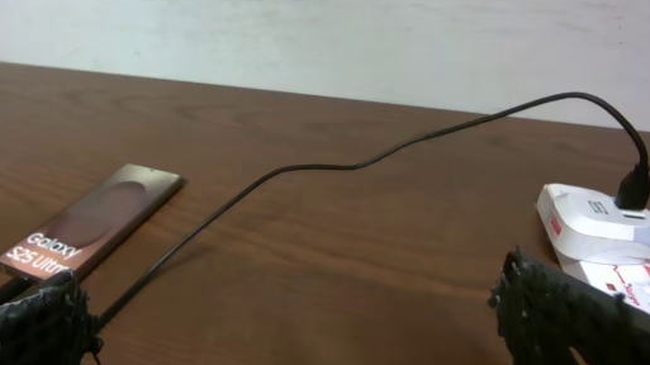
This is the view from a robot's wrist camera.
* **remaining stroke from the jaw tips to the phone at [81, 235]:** 21.4 centimeters
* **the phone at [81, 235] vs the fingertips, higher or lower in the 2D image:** higher
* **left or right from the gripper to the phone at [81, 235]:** left
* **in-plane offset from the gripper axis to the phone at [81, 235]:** left by 17.0 centimeters / down by 14.3 centimeters
